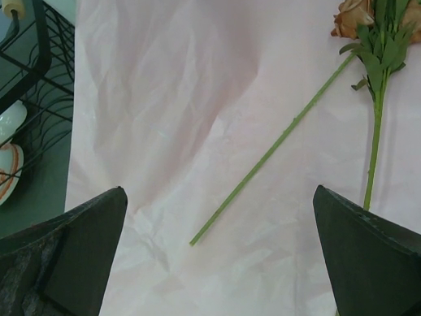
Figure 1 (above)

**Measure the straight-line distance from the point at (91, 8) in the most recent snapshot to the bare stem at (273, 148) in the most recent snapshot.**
23.6 cm

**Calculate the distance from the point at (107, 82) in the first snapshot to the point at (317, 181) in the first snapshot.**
24.3 cm

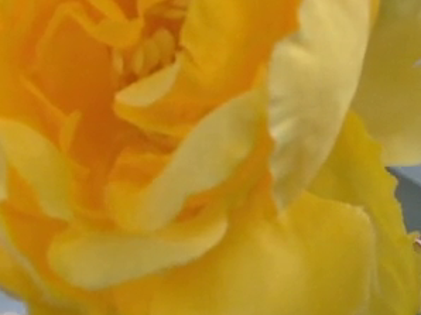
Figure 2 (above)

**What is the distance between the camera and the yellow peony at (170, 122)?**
6.9 cm

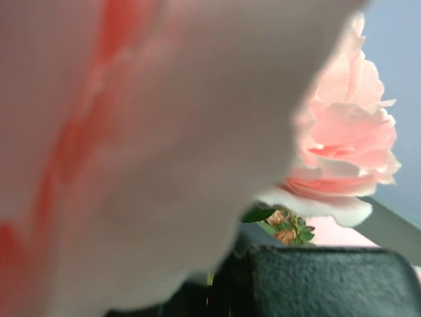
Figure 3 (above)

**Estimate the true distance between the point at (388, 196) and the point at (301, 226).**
31.0 cm

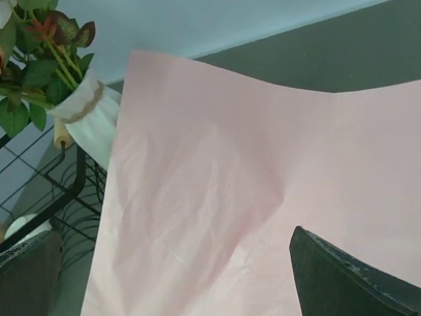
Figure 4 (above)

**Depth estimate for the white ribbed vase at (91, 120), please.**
43.7 cm

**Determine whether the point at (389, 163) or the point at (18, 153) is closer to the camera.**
the point at (389, 163)

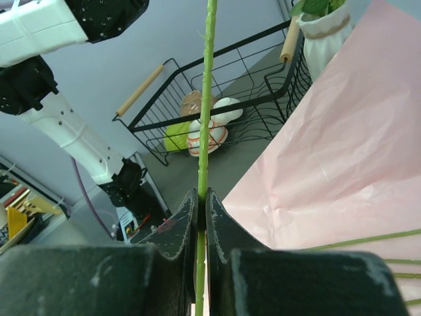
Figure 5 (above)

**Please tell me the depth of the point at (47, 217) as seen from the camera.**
89.8 cm

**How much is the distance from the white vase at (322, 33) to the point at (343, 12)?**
3.3 cm

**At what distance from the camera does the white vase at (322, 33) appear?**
35.1 cm

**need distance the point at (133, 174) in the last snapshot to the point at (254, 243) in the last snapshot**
53.1 cm

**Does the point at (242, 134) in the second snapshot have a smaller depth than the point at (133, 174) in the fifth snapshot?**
yes

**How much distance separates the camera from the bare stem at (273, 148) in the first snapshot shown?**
36.0 cm

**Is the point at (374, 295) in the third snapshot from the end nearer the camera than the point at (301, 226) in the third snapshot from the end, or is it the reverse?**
the point at (374, 295) in the third snapshot from the end

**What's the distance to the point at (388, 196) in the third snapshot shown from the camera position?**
76.6 cm

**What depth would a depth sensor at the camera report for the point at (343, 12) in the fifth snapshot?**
33.7 cm

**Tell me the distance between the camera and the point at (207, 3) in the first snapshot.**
35.9 cm

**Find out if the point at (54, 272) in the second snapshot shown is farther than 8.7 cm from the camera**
no

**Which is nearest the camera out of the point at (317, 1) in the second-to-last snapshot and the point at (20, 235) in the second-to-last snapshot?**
the point at (20, 235) in the second-to-last snapshot

